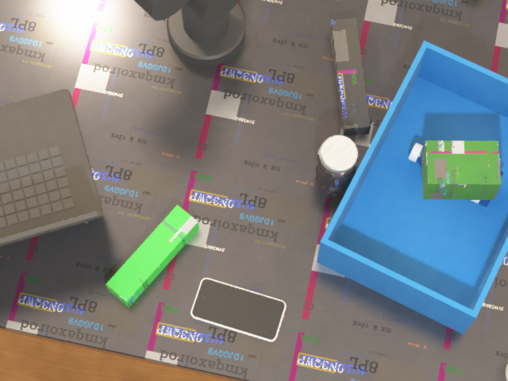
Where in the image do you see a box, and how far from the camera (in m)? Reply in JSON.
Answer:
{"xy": [350, 77], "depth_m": 2.032}

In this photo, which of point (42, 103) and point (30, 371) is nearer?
point (42, 103)

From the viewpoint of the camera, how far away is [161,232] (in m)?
1.943

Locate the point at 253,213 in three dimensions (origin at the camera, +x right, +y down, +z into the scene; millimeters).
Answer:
(-1, 37, 1995)

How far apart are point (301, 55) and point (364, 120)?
17.2 centimetres

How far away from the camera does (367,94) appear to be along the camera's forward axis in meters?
2.061

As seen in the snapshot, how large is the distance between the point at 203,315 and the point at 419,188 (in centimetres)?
41.4

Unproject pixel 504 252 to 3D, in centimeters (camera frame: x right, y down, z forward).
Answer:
(38.2, 9.4, 184.8)

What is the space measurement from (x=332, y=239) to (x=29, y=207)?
49.8cm

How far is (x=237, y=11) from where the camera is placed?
2.072 meters

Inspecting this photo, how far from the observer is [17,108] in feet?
6.700

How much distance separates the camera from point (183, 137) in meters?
2.037

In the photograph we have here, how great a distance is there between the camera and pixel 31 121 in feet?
6.676

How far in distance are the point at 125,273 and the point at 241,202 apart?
22.9 cm

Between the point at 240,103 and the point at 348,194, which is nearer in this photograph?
the point at 348,194

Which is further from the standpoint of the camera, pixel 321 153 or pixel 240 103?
pixel 240 103

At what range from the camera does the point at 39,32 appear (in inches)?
82.66

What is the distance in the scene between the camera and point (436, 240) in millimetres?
1975
